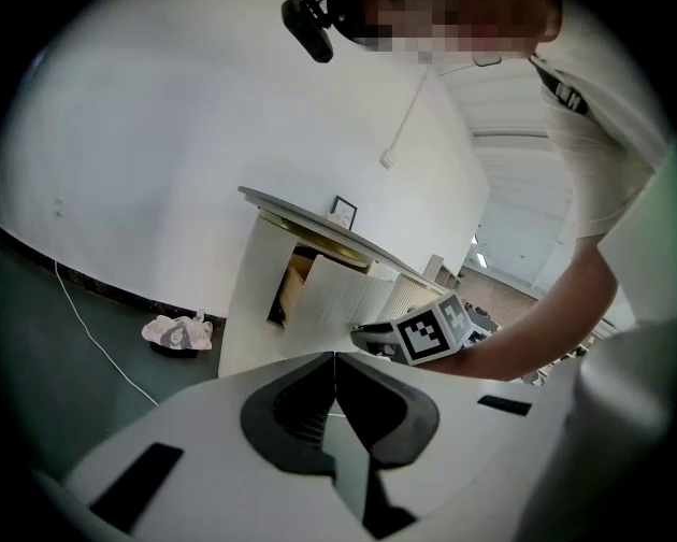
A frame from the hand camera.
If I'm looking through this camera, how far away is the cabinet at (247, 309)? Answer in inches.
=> roughly 15.3 in
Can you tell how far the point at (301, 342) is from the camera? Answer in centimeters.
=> roughly 29.1 cm
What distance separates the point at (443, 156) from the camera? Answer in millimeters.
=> roughly 1134 mm
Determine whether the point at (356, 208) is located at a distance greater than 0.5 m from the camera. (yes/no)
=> yes
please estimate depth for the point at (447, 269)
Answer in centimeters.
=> roughly 157.5 cm
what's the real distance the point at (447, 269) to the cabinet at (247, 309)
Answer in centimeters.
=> roughly 185.8 cm
